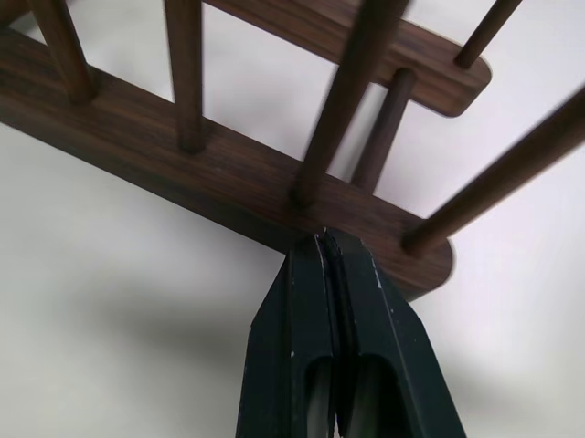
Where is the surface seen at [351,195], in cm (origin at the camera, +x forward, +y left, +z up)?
(11.4, -2.0, 0.7)

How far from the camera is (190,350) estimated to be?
10.4 centimetres

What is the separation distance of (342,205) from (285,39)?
10.6 cm

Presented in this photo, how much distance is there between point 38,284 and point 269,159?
3.15 inches

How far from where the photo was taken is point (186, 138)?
10.9 centimetres

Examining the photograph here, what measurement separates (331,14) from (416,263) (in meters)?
0.121

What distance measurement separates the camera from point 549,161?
0.068 meters

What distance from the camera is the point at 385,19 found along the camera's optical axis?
0.063m

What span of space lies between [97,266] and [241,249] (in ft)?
0.150

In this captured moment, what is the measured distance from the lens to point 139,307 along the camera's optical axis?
10.9cm

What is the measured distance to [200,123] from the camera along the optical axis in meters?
0.107

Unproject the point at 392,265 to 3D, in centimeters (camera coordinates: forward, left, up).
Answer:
(10.9, -3.2, -1.4)

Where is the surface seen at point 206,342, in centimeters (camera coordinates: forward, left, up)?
(10.6, 2.4, -3.6)

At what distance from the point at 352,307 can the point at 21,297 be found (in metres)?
0.099

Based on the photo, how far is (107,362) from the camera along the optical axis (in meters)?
0.101

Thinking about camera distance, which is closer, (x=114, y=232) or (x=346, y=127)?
(x=346, y=127)

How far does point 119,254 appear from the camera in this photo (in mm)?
115

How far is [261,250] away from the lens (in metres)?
0.124

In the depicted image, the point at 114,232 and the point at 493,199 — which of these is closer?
the point at 493,199

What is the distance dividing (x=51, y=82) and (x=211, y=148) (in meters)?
0.058

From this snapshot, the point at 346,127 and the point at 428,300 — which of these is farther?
the point at 428,300
